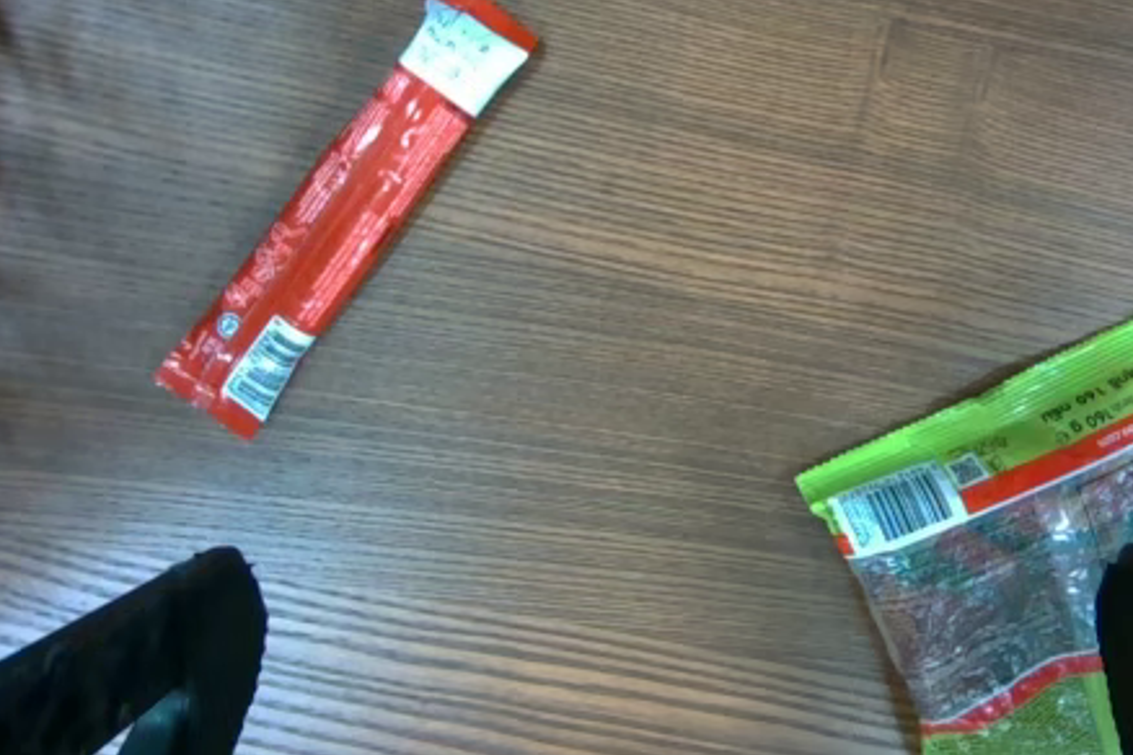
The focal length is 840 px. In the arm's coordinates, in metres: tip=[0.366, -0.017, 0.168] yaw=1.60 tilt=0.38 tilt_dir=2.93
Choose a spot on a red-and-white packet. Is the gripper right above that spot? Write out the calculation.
Red-and-white packet: at (226, 371)
Spot straight below the gripper: (627, 352)
Gap right in the picture: about -0.121 m
Gap up in the picture: about -0.004 m
Picture right, in the arm's axes = (cos(yaw), sin(yaw)) = (cos(1.60), sin(1.60)) = (-0.029, 1.000)
Picture up, in the arm's axes = (-sin(yaw), cos(yaw)) = (-1.000, -0.029)
Move = gap right * picture right + gap up * picture up = -0.121 * (-0.029, 1.000) + (-0.004) * (-1.000, -0.029) = (0.008, -0.121) m
Target = tip + move = (0.366, -0.017) + (0.008, -0.121) = (0.374, -0.138) m
Distance to move = sqrt(0.008^2 + (-0.121)^2) = 0.121 m
Lined up (within 0.02 m)? 0.121 >= 0.02, so no
